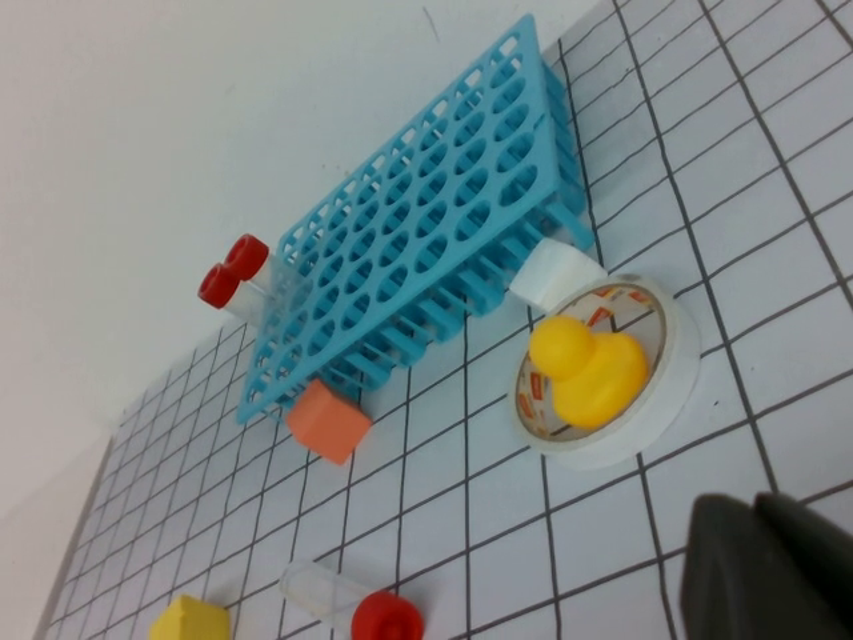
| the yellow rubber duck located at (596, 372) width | 4.0 centimeters |
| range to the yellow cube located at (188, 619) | 47.3 centimeters |
